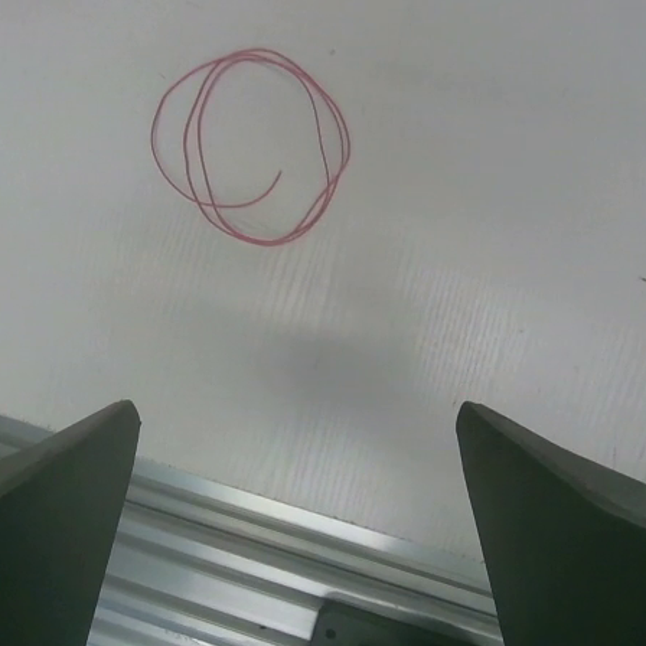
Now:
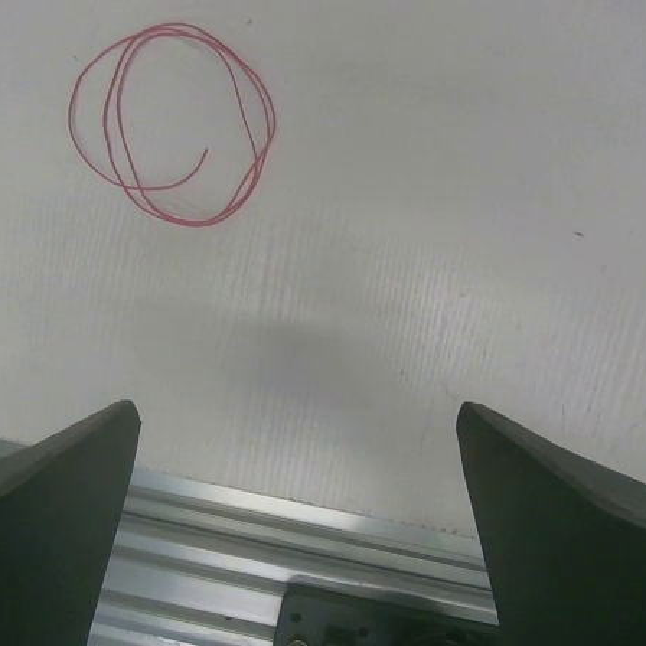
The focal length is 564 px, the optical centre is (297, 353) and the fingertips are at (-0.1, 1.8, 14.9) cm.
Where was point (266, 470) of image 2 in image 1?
[312, 487]
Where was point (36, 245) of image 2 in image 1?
[110, 252]
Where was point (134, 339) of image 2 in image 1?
[193, 347]
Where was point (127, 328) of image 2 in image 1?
[188, 336]
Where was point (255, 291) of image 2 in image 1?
[316, 311]
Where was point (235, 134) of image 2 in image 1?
[310, 159]
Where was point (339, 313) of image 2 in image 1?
[395, 338]
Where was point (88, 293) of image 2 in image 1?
[155, 301]
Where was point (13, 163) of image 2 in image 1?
[96, 174]
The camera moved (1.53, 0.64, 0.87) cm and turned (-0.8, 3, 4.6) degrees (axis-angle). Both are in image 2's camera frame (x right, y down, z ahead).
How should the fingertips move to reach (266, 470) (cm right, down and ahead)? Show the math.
Match in image 1: (312, 487)
Lens distortion: small
With the camera's turn undone = (312, 487) rotated by (0.8, -3, -4.6) degrees = (293, 478)
Disparity in x = 293 - 266 = 27 px
Pixels from centre = 293 - 297 = -4 px
Depth = (focal length * move right - pixels from centre * move ahead) / disparity = (564 * 1.53 - (-4) * 0.87) / 27 = (862.92 - (-3.48)) / 27 = 866.4 / 27 = 32.1 cm
Right of the camera = (x - centre x) * depth / focal length = (266 - 297) * 32.1 / 564 = -1.8 cm
Down from the camera = (y - centre y) * depth / focal length = (470 - 353) * 32.1 / 564 = 6.7 cm
Offset = (right, down, depth) - fingertips = (-1.8, 6.7, 32.1) - (-0.1, 1.8, 14.9) = (-1.7, 4.9, 17.2) cm
Is that point where the fingertips would close? no
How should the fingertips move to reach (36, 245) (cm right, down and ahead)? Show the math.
Match in image 1: (110, 252)
Lens distortion: small
With the camera's turn undone = (110, 252) rotated by (0.8, -3, -4.6) degrees = (68, 259)
Disparity in x = 68 - 36 = 32 px
Pixels from centre = 68 - 297 = -229 px
Depth = (focal length * move right - pixels from centre * move ahead) / disparity = (564 * 1.53 - (-229) * 0.87) / 32 = (862.92 - (-199.23)) / 32 = 1062.15 / 32 = 33.2 cm
Right of the camera = (x - centre x) * depth / focal length = (36 - 297) * 33.2 / 564 = -15.4 cm
Down from the camera = (y - centre y) * depth / focal length = (245 - 353) * 33.2 / 564 = -6.4 cm
Offset = (right, down, depth) - fingertips = (-15.4, -6.4, 33.2) - (-0.1, 1.8, 14.9) = (-15.3, -8.2, 18.3) cm
Is that point where the fingertips would close? no
